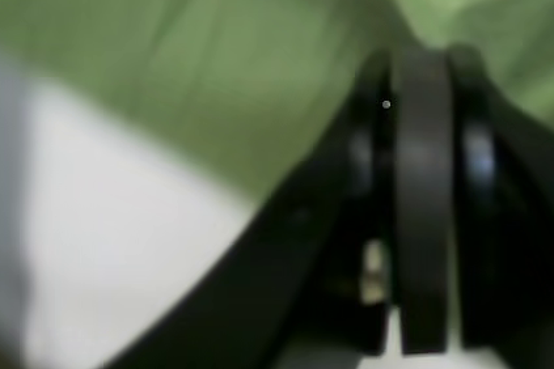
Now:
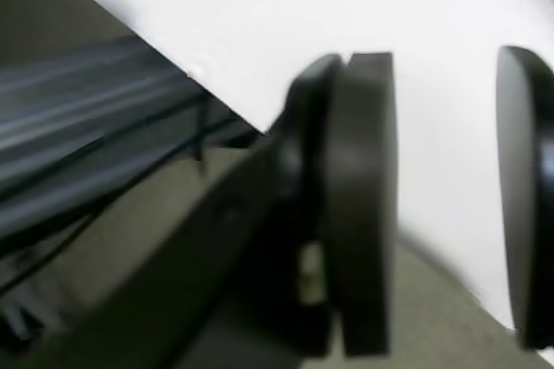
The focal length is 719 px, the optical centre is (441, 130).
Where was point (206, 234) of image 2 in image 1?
on the gripper
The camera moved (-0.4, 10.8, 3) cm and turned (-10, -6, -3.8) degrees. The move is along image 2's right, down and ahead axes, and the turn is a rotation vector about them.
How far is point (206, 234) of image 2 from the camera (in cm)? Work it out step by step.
Same point in image 1: it moves with the camera, so can't triangulate
Depth ~ 7.8 cm
